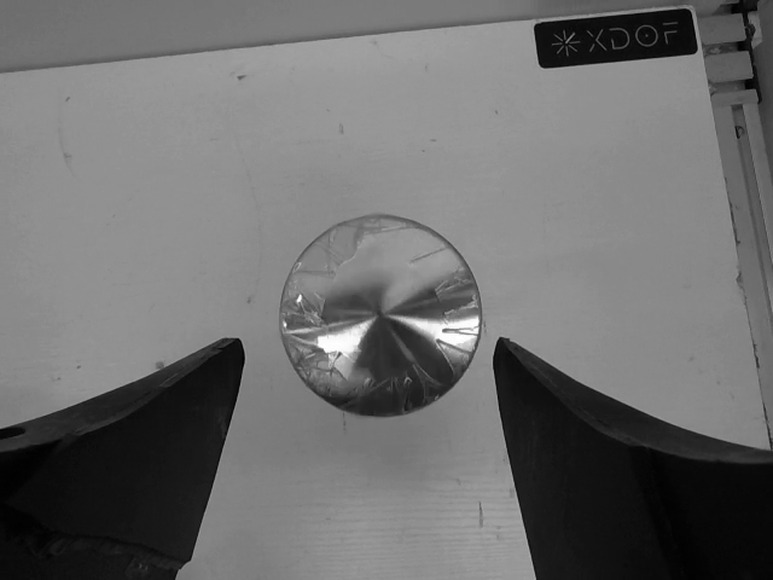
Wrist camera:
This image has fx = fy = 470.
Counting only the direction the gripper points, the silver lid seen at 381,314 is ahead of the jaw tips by 14 mm.
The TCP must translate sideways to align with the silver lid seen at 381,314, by 4 mm right.
